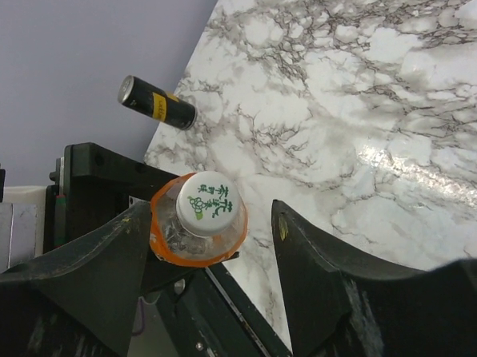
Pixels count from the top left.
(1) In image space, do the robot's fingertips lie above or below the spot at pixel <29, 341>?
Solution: above
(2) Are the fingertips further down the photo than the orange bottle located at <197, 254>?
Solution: no
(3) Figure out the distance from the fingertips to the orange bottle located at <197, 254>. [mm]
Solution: 47 mm
